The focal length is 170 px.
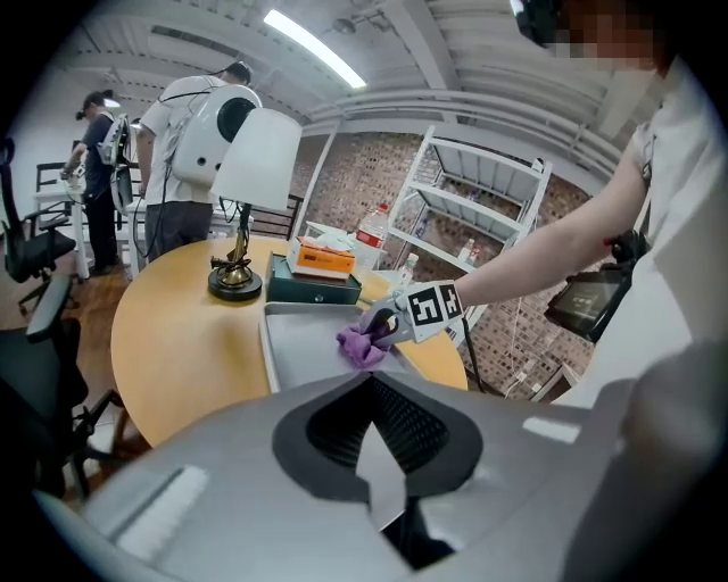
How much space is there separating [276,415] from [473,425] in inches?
3.04

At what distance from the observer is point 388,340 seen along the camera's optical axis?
32.2 cm

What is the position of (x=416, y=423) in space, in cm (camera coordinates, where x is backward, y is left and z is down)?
(-6.7, -2.2, 6.2)

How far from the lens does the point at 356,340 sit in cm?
33.5

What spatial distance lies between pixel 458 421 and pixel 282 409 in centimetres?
7.2

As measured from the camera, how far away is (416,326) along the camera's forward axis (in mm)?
259

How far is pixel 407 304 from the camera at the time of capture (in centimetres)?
27.2

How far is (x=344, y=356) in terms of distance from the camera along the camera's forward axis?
0.34m

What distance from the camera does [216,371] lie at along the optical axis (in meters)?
0.20

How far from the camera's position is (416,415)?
0.07 meters

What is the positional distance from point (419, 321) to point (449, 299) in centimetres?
5.7

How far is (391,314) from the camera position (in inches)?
12.83

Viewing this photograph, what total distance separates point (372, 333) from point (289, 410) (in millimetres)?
293

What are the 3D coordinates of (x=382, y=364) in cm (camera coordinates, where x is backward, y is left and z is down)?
(-35.3, -2.8, 16.1)

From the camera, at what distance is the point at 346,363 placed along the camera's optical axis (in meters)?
0.33

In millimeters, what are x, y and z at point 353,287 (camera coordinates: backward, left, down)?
(-491, 47, -9)
